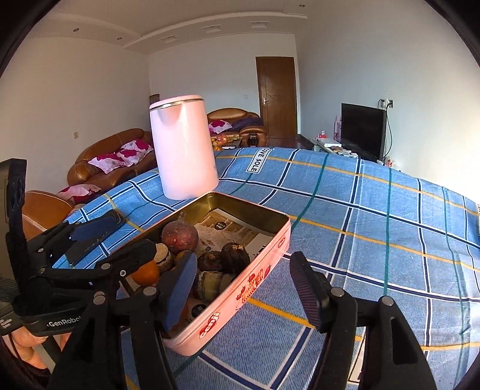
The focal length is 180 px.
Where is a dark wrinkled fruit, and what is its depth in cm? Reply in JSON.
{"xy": [235, 259], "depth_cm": 19.4}
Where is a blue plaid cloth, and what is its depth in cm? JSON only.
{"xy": [382, 230], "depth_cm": 23.9}
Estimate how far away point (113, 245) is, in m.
0.26
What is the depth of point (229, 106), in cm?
378.3
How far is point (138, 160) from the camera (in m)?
2.22
